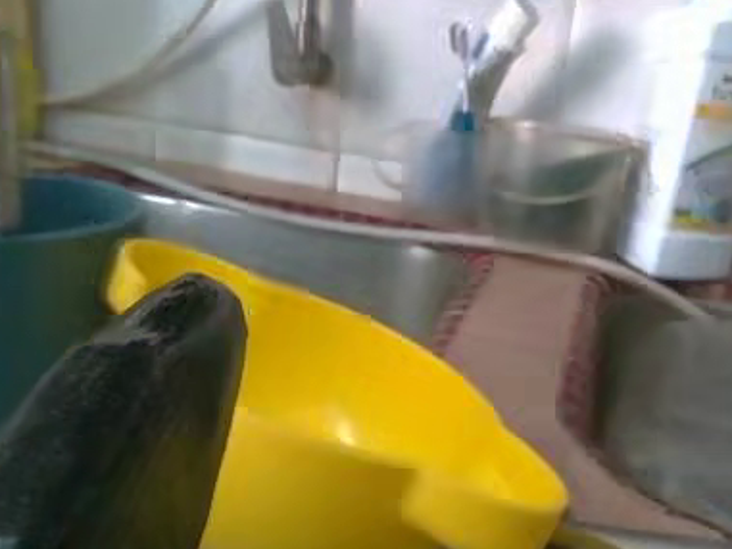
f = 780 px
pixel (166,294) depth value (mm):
92
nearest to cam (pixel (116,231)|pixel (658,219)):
pixel (116,231)
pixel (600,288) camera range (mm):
539
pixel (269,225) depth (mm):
653
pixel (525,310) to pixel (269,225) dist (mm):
260
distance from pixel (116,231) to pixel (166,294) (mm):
154
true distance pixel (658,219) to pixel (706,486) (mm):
190
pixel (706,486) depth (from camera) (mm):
501
